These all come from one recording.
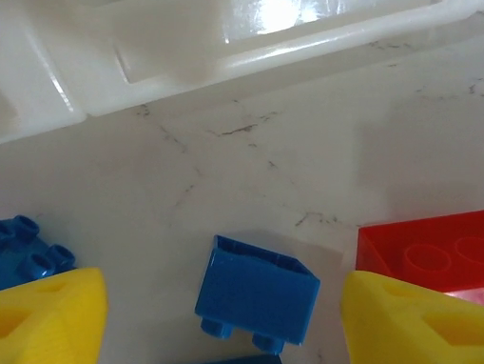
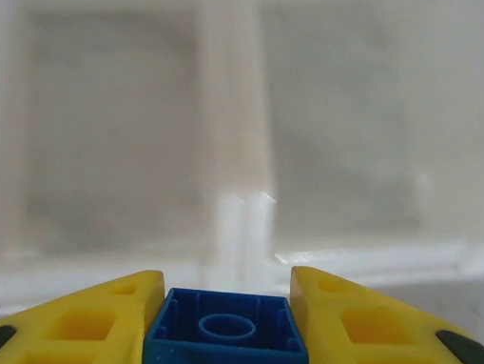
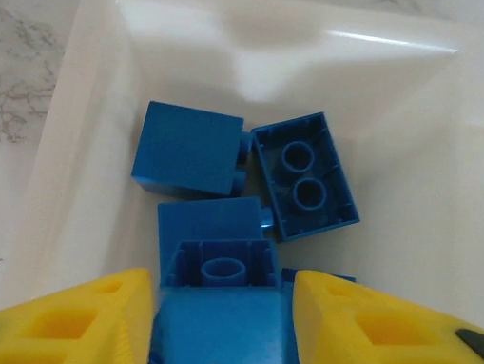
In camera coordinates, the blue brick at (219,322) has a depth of 112 millimetres.
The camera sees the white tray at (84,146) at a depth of 101 millimetres.
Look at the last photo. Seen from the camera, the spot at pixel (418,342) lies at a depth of 67 millimetres.
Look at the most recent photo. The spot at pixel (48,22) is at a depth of 186 millimetres.
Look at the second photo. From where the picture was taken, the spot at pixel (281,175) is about 213 millimetres away.
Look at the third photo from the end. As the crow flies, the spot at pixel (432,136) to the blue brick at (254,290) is 89 millimetres.
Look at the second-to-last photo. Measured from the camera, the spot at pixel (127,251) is 199 millimetres away.
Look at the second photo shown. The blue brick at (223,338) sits 75 millimetres from the camera.
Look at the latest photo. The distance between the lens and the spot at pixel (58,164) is 95 millimetres.
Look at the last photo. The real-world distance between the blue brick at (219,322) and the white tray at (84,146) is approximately 65 millimetres.
